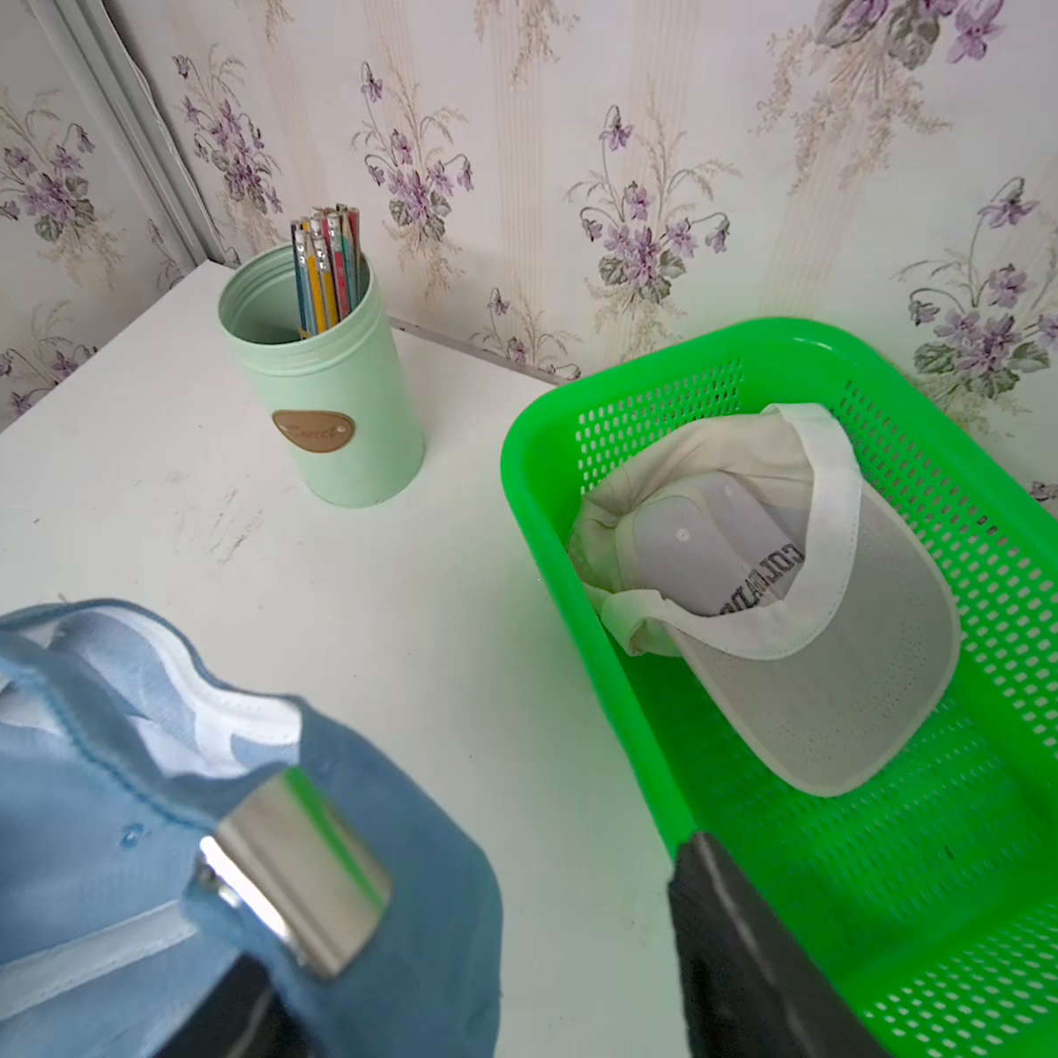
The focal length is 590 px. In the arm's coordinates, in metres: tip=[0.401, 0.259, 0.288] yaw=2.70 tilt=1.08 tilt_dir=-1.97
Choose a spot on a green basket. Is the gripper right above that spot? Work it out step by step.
Green basket: pixel (579, 395)
Where the gripper would land: (555, 942)
Error right in the image ≈ 0.029 m
Error up in the image ≈ 0.285 m
Image right, in the arm's axes = (cos(yaw), sin(yaw)) = (cos(2.70), sin(2.70)) = (-0.904, 0.427)
Image up, in the arm's axes = (-sin(yaw), cos(yaw)) = (-0.427, -0.904)
Move = error right × image right + error up × image up = 0.029 × (-0.904, 0.427) + 0.285 × (-0.427, -0.904) = (-0.148, -0.245) m
Goal = tip + move = (0.401, 0.259) + (-0.148, -0.245) = (0.253, 0.014) m
Distance to move = √((-0.148)² + (-0.245)²) = 0.286 m
Lined up (within 0.02 m)? 0.286 ≥ 0.02, so no
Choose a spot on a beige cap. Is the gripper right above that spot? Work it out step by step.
Beige cap: pixel (786, 597)
Where the gripper would land: (555, 942)
Error right in the image ≈ 0.153 m
Error up in the image ≈ 0.171 m
Image right, in the arm's axes = (cos(yaw), sin(yaw)) = (cos(2.70), sin(2.70)) = (-0.904, 0.427)
Image up, in the arm's axes = (-sin(yaw), cos(yaw)) = (-0.427, -0.904)
Move = error right × image right + error up × image up = 0.153 × (-0.904, 0.427) + 0.171 × (-0.427, -0.904) = (-0.211, -0.089) m
Goal = tip + move = (0.401, 0.259) + (-0.211, -0.089) = (0.190, 0.170) m
Distance to move = √((-0.211)² + (-0.089)²) = 0.229 m
Lined up (within 0.02 m)? 0.229 ≥ 0.02, so no
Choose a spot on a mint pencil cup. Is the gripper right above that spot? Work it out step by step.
Mint pencil cup: pixel (326, 402)
Where the gripper would land: (555, 942)
Error right in the image ≈ -0.139 m
Error up in the image ≈ 0.274 m
Image right, in the arm's axes = (cos(yaw), sin(yaw)) = (cos(2.70), sin(2.70)) = (-0.904, 0.427)
Image up, in the arm's axes = (-sin(yaw), cos(yaw)) = (-0.427, -0.904)
Move = error right × image right + error up × image up = -0.139 × (-0.904, 0.427) + 0.274 × (-0.427, -0.904) = (0.009, -0.307) m
Goal = tip + move = (0.401, 0.259) + (0.009, -0.307) = (0.410, -0.048) m
Distance to move = √(0.009² + (-0.307)²) = 0.307 m
Lined up (within 0.02 m)? 0.307 ≥ 0.02, so no
